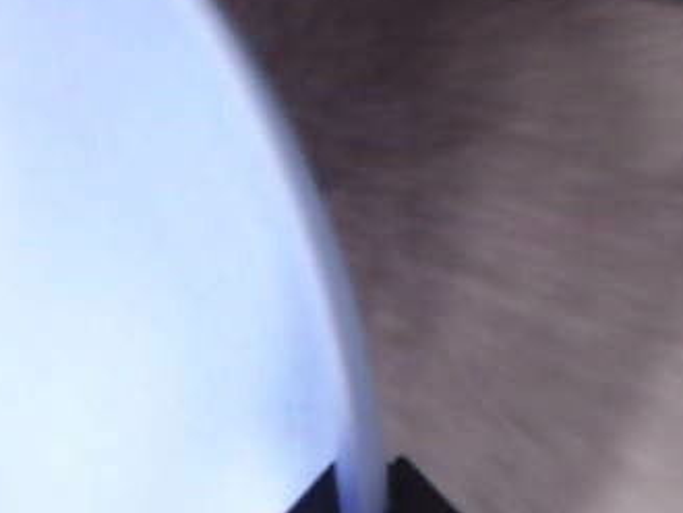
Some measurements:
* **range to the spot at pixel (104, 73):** 15.3 centimeters
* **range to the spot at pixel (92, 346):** 16.8 centimeters
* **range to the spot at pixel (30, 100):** 16.4 centimeters
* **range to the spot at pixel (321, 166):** 17.8 centimeters
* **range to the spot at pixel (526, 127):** 16.5 centimeters
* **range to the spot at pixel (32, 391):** 17.9 centimeters
